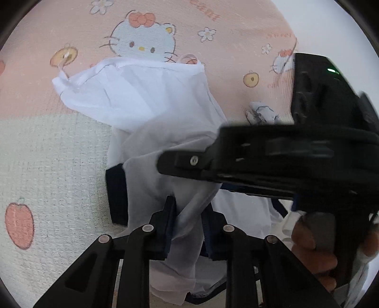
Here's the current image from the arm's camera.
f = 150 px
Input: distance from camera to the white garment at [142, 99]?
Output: 8.8 in
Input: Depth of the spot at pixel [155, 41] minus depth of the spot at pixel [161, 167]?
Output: 6.6 in
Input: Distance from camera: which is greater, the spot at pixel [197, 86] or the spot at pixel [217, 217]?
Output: the spot at pixel [197, 86]
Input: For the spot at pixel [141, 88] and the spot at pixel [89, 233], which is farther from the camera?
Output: the spot at pixel [141, 88]
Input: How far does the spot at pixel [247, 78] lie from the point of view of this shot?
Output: 16.1 in
